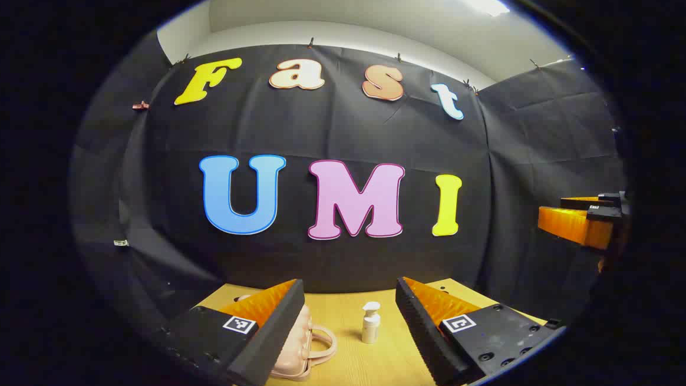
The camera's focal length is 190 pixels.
Query: I want to know how far the small white pump bottle at pixel (x=371, y=323) is from the surface at (x=468, y=135). Roughly is fine. Tell me briefly.
Result: About 1125 mm, straight-line.
Query: Estimate the distance between the camera and the surface at (x=301, y=125). Roughly is fine. Answer in a sentence.
Result: The depth is 684 mm.
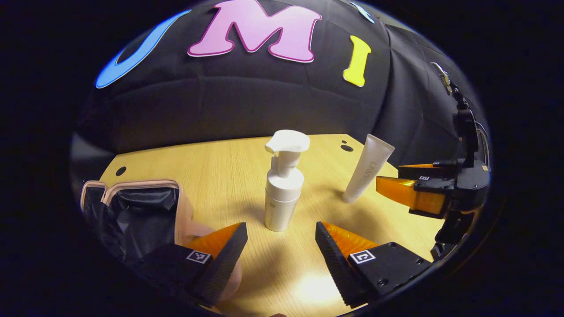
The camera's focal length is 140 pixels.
Query: I want to know how far the surface at (x=172, y=190) is from the white tube at pixel (x=368, y=174). Roughly is fine. Tell me briefly.
Result: About 344 mm, straight-line.
Query: Estimate the distance between the camera and the pale wooden worktop at pixel (x=229, y=163). Roughly is fine. Answer in a sentence.
Result: The depth is 352 mm.
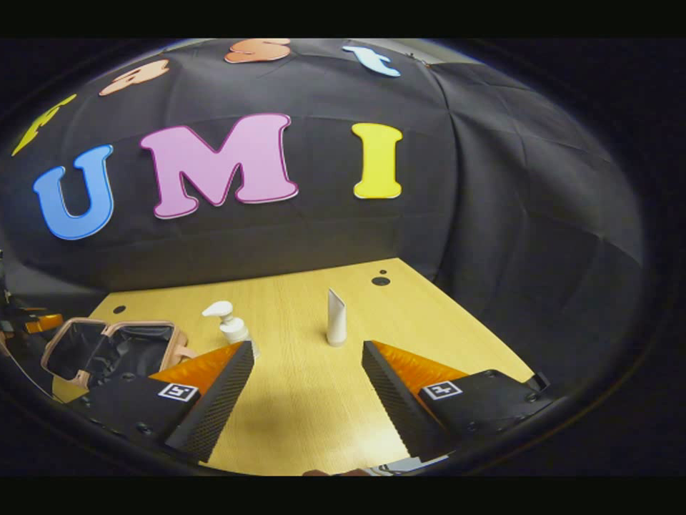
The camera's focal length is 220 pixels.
Query: I want to know how far the table at pixel (x=301, y=423) is from the surface at (x=347, y=327). Roughly is fine. Tell me briefly.
Result: About 261 mm, straight-line.
Query: Estimate the distance between the camera and the surface at (x=137, y=239). Roughly is fine. Answer in a sentence.
Result: The depth is 390 mm.
